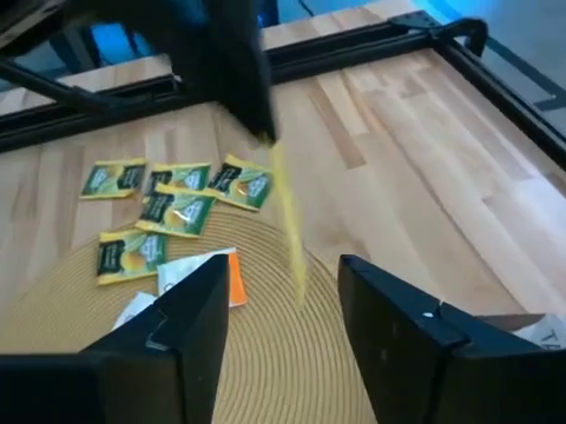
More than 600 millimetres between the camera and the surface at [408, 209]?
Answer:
no
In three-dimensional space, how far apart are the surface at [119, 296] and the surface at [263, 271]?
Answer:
143 millimetres
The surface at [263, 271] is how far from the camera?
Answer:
371 millimetres
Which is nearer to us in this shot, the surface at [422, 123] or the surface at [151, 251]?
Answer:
the surface at [151, 251]
